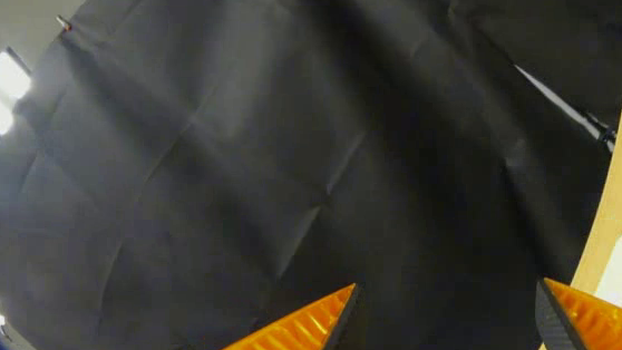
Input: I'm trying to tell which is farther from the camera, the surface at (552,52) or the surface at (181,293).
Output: The surface at (181,293)
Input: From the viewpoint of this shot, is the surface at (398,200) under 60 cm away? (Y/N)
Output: N
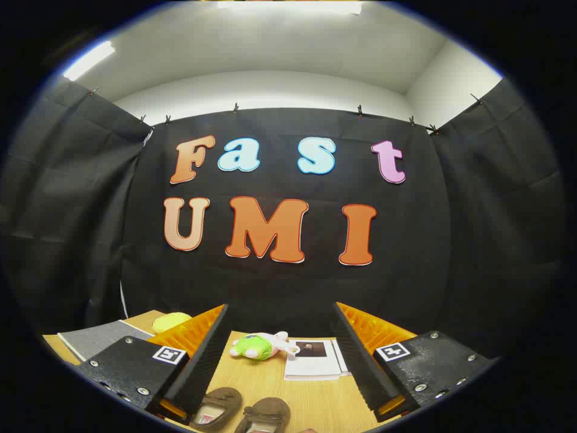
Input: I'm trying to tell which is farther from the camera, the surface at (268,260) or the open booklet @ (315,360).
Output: The surface at (268,260)
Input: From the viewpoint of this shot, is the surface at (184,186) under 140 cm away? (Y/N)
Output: Y
